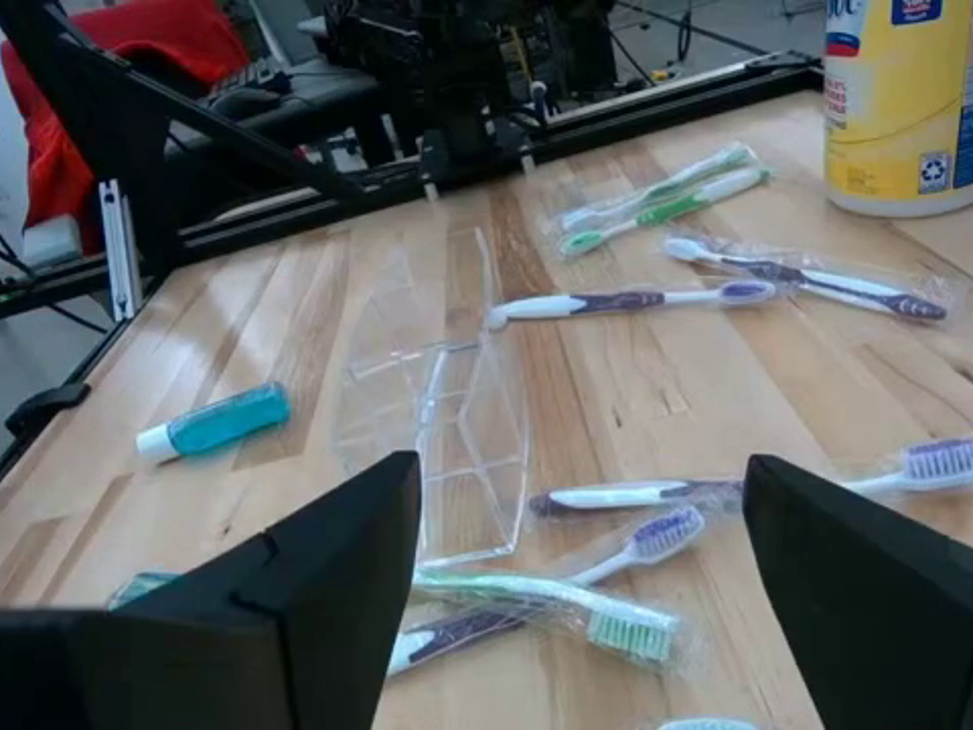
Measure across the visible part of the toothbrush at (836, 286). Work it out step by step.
Actual size ≈ 18.5 cm
Opposite edges: (665, 244), (946, 314)
Size in the image = √((946 - 665)² + (314 - 244)²) = 290 px
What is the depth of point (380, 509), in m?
0.084
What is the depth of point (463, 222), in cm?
62.8
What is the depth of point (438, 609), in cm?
27.2
